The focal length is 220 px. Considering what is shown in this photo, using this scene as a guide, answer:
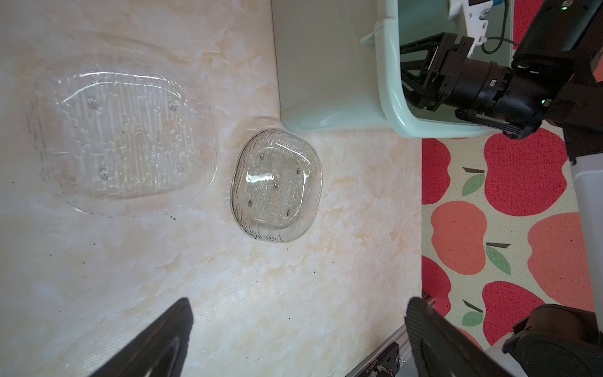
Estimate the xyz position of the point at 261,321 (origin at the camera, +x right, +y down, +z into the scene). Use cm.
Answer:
(-5.8, 17.9, 32.6)

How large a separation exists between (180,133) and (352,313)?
1.404 ft

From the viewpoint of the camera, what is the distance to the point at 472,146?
1.817 feet

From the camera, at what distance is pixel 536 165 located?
46.9 centimetres

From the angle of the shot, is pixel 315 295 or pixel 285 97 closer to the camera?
pixel 285 97

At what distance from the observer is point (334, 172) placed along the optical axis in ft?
1.301

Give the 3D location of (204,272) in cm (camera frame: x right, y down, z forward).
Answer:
(-11.9, 9.6, 27.4)

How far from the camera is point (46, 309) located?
196mm

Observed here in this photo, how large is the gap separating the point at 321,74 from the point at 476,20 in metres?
0.254

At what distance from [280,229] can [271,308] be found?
0.110 m

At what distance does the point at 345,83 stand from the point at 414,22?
1.227ft

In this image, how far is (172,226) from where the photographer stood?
0.250 meters

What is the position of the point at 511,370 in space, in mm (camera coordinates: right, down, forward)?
(261, 211, 283)

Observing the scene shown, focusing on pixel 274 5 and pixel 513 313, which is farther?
pixel 513 313

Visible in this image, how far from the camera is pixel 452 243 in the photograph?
0.620 meters

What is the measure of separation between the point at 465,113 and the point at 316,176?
22.2 cm

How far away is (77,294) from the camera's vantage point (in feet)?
0.679

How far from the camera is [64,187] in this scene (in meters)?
0.197

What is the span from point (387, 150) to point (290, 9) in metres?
0.332

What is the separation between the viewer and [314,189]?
371 millimetres

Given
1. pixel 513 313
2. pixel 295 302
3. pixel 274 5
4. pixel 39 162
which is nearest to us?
pixel 39 162

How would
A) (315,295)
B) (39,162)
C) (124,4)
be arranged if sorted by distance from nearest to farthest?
(39,162) < (124,4) < (315,295)

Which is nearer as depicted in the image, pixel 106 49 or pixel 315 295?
pixel 106 49
